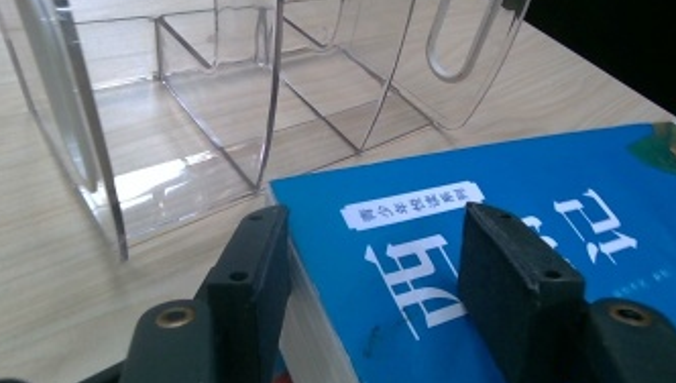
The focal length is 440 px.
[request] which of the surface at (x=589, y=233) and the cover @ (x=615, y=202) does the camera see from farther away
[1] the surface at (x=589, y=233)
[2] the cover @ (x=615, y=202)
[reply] 2
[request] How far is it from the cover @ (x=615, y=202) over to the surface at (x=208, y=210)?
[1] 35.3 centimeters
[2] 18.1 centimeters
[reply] 2
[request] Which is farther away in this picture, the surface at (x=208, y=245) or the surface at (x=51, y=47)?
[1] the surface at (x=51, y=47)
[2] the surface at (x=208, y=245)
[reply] 2
